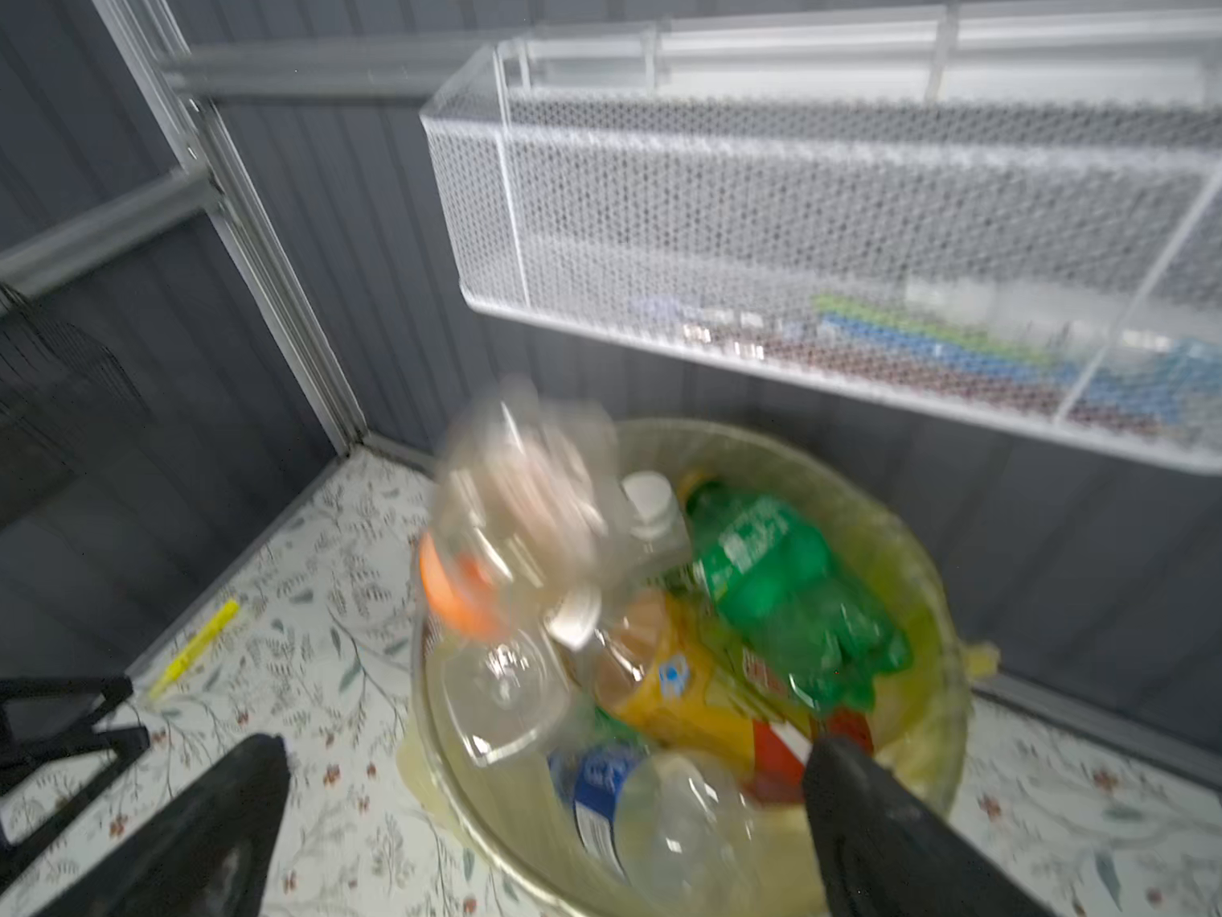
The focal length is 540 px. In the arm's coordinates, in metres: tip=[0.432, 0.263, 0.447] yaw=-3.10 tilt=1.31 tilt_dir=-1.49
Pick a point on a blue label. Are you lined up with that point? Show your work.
Blue label: pixel (604, 776)
Spot straight below the gripper: below the image
Offset right in the image: about -0.001 m
Offset up in the image: about 0.060 m
Image right, in the arm's axes = (cos(yaw), sin(yaw)) = (cos(-3.10), sin(-3.10)) = (-0.999, -0.042)
Image up, in the arm's axes = (-sin(yaw), cos(yaw)) = (0.042, -0.999)
Move = offset right * image right + offset up * image up = -0.001 * (-0.999, -0.042) + 0.060 * (0.042, -0.999) = (0.004, -0.060) m
Target = tip + move = (0.432, 0.263) + (0.004, -0.060) = (0.436, 0.203) m
Distance to move = sqrt(0.004^2 + (-0.060)^2) = 0.060 m
Lined up (within 0.02 m)? 0.060 >= 0.02, so no
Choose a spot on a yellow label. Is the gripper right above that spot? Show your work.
Yellow label: pixel (673, 678)
Spot straight below the gripper: below the image
Offset right in the image: about 0.037 m
Offset up in the image: about 0.090 m
Image right, in the arm's axes = (cos(yaw), sin(yaw)) = (cos(-3.10), sin(-3.10)) = (-0.999, -0.042)
Image up, in the arm's axes = (-sin(yaw), cos(yaw)) = (0.042, -0.999)
Move = offset right * image right + offset up * image up = 0.037 * (-0.999, -0.042) + 0.090 * (0.042, -0.999) = (-0.033, -0.091) m
Target = tip + move = (0.432, 0.263) + (-0.033, -0.091) = (0.399, 0.172) m
Distance to move = sqrt((-0.033)^2 + (-0.091)^2) = 0.097 m
Lined up (within 0.02 m)? 0.097 >= 0.02, so no
